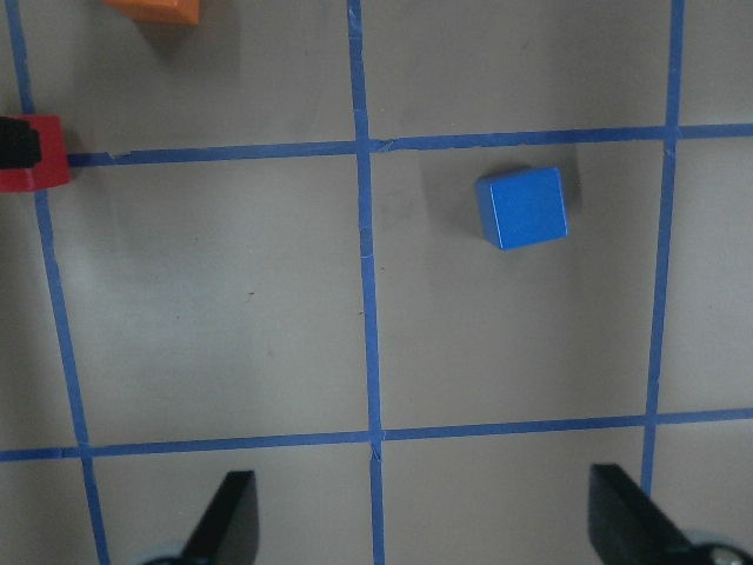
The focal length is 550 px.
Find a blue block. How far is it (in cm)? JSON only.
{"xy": [521, 203], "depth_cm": 37.9}
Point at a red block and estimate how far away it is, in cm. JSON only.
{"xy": [51, 173], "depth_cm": 38.1}
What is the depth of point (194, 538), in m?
0.11
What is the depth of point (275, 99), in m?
0.41
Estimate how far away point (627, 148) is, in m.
0.42
